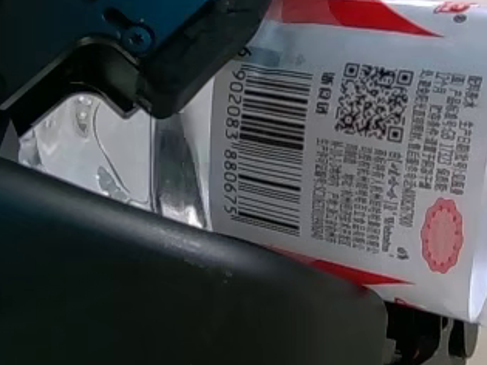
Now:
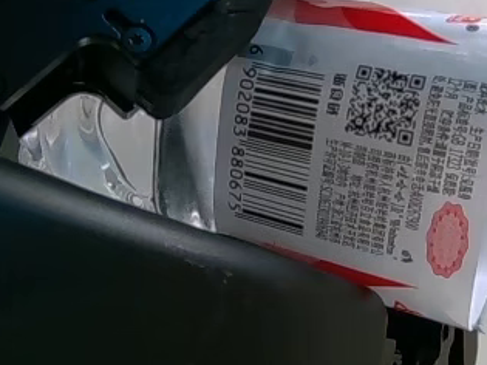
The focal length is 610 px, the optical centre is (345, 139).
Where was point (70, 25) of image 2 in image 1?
on the gripper
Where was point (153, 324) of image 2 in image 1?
on the gripper
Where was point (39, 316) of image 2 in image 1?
on the gripper
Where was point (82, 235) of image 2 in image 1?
on the gripper
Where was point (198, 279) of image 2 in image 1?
on the gripper
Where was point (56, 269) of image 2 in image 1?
on the gripper
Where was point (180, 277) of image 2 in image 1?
on the gripper
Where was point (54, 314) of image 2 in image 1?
on the gripper
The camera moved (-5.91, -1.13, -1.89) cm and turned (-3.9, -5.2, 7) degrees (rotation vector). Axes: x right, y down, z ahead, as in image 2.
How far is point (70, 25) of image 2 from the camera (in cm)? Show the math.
In image 1: it moves with the camera, so can't triangulate
Depth ≈ 7.1 cm
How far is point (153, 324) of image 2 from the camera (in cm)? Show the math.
In image 1: it moves with the camera, so can't triangulate
Depth ≈ 6.1 cm
